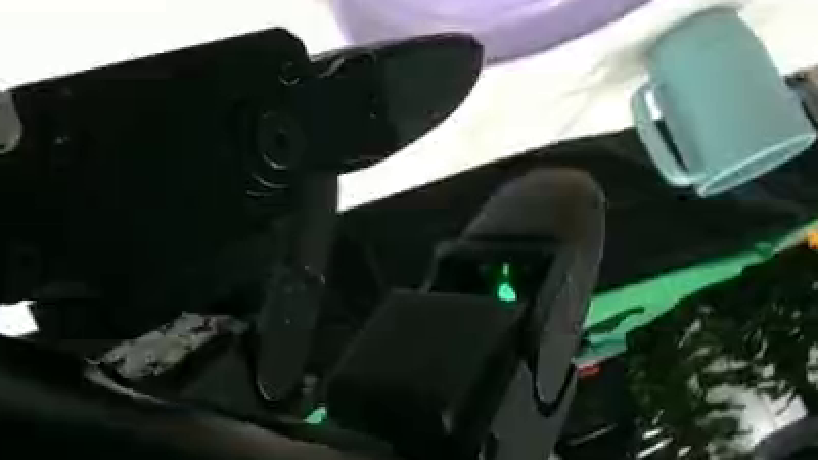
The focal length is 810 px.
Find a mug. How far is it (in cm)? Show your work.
Pixel: (735, 121)
Endpoints: (644, 145), (773, 68)
Apparent size = √((773 - 644)² + (145 - 68)²) = 150 px
Actual size ≈ 9.1 cm
Distance from the camera = focal length × actual size / apparent size = 810 × 9.1 / 150 = 49.1 cm
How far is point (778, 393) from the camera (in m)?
4.225
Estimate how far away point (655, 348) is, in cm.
423.5
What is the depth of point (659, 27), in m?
0.475
